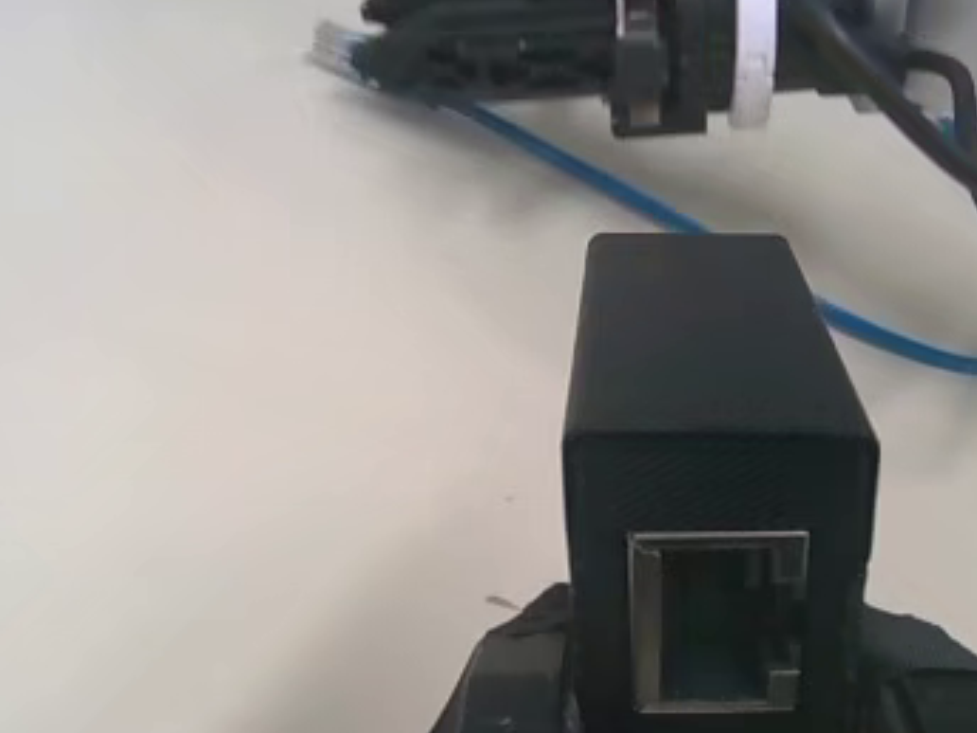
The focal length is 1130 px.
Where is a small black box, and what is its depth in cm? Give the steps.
Pixel: (717, 438)
Endpoints: (575, 640), (856, 640)
Size in the image = 856 − 575 = 281 px
Actual size ≈ 1.9 cm
Depth = focal length × actual size / size in the image = 1130 × 1.9 / 281 = 7.6 cm
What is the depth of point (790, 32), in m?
0.297
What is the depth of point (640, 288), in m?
0.098
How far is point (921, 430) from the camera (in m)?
0.341
